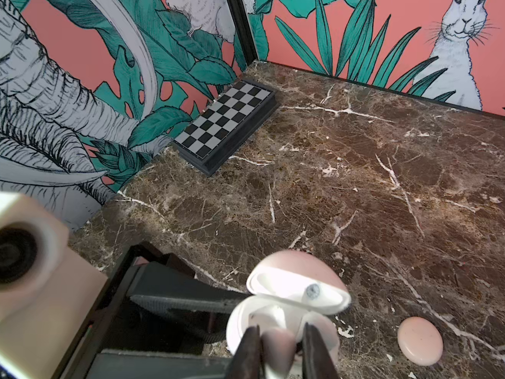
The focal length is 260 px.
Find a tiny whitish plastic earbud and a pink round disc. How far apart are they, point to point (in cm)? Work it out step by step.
Tiny whitish plastic earbud: pixel (278, 355), depth ≈ 9.9 cm
Pink round disc: pixel (420, 347), depth ≈ 30.7 cm
Offset in the image plane ≈ 20.4 cm
Depth offset = 30.7 - 9.9 = 20.8 cm
Straight-line distance = √(offset in the image plane² + depth offset²) = √(20.4² + 20.8²) = 29.1 cm
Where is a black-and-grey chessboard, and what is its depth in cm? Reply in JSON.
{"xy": [226, 123], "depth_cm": 58.4}
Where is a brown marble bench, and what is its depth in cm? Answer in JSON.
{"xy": [432, 193], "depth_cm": 43.0}
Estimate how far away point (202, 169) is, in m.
0.556
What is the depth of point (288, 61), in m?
0.743
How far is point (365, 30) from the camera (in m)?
0.559
